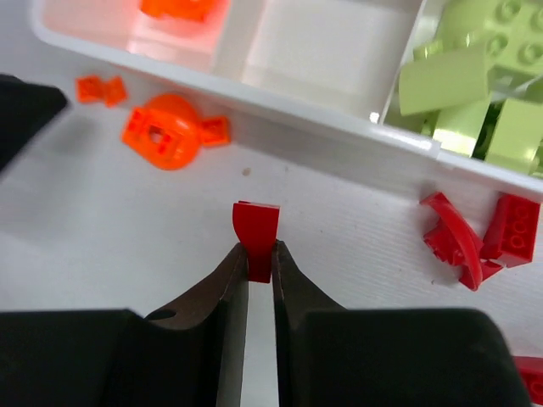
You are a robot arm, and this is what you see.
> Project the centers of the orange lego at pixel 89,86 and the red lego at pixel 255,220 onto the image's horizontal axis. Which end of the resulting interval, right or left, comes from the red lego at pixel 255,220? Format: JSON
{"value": "right"}
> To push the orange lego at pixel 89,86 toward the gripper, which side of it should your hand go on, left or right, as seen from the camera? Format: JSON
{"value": "left"}
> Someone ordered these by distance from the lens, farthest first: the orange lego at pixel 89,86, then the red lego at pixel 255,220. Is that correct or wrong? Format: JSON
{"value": "correct"}
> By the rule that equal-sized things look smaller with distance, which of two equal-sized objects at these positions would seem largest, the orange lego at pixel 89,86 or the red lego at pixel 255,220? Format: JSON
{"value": "the red lego"}
